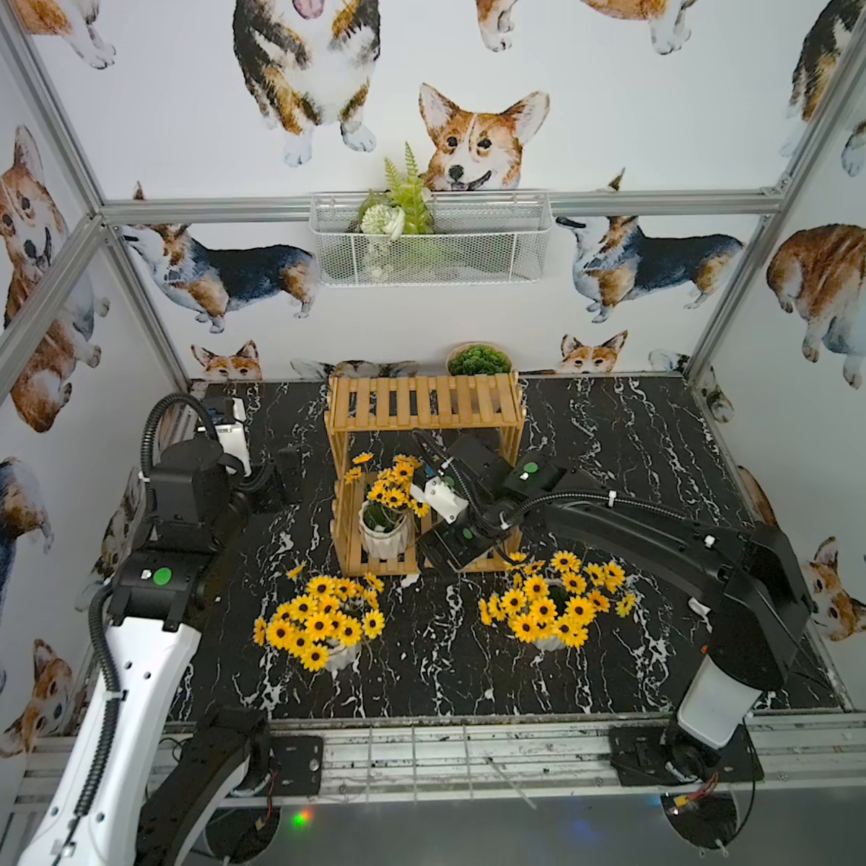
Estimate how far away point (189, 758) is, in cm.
59.5
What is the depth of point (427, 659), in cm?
84.7
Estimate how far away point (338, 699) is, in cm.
81.4
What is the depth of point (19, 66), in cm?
75.5
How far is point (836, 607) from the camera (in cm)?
88.3
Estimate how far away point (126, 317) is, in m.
1.066
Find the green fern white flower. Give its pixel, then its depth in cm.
(396, 211), 83.1 cm
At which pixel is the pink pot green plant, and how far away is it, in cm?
(470, 358), 111.2 cm
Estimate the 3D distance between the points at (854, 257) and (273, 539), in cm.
106.1
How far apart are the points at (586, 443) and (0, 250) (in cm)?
104.0
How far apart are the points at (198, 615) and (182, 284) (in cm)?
79.5
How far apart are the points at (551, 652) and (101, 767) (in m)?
0.648
